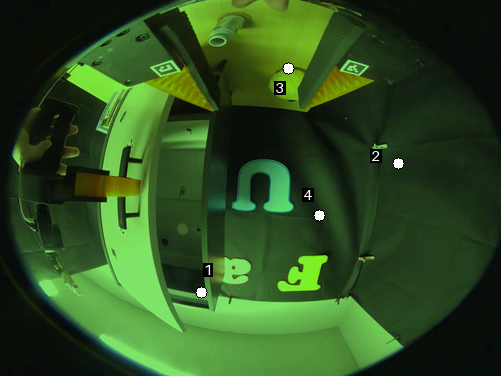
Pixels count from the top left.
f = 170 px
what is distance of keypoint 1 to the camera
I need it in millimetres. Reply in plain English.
Keypoint 1 sits about 425 millimeters away.
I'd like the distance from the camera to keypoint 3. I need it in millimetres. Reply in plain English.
Approximately 468 millimeters.
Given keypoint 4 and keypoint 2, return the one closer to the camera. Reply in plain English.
Keypoint 2.
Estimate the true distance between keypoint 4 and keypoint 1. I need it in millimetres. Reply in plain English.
Just about 691 millimeters.
